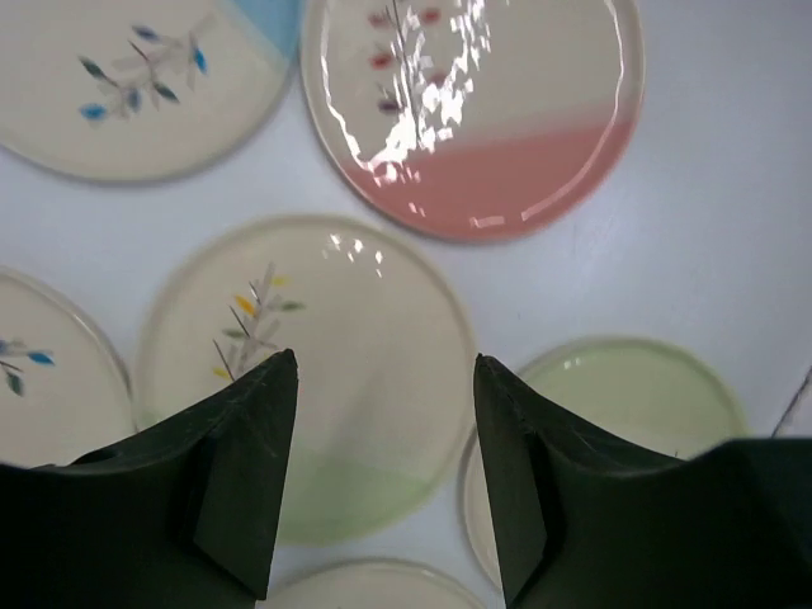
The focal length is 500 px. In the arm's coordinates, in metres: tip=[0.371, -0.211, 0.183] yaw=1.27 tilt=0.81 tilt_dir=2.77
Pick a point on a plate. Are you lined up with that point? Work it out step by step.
Plate: at (472, 117)
Spot straight below the gripper: (378, 319)
Error right in the image: about 0.059 m
Error up in the image: about 0.124 m
Image right, in the arm's axes = (cos(yaw), sin(yaw)) = (cos(1.27), sin(1.27)) = (0.296, 0.955)
Image up, in the arm's axes = (-sin(yaw), cos(yaw)) = (-0.955, 0.296)
Move = error right * image right + error up * image up = 0.059 * (0.296, 0.955) + 0.124 * (-0.955, 0.296) = (-0.101, 0.093) m
Goal = tip + move = (0.371, -0.211) + (-0.101, 0.093) = (0.270, -0.118) m
Distance to move = sqrt((-0.101)^2 + 0.093^2) = 0.137 m
Lined up (within 0.02 m)? 0.137 >= 0.02, so no
